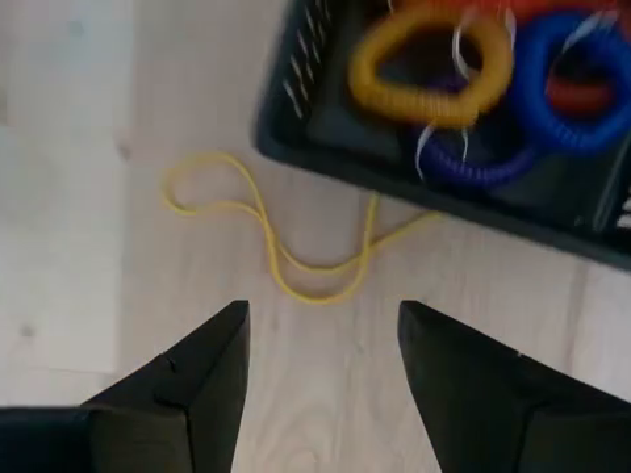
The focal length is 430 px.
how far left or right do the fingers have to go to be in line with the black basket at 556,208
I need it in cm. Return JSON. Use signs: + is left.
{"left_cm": -10.1}
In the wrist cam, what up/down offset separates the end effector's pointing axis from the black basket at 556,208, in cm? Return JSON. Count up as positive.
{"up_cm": 0.9}
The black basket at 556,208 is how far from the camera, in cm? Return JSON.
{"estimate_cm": 17.2}
